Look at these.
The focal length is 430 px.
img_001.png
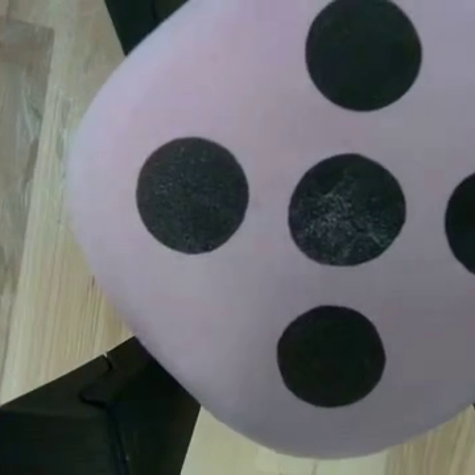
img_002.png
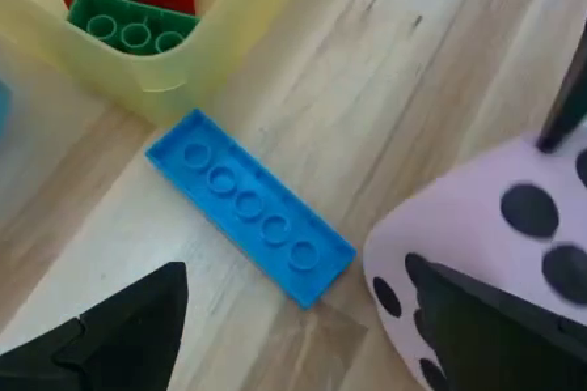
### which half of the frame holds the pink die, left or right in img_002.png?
Right.

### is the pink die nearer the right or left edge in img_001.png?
Right.

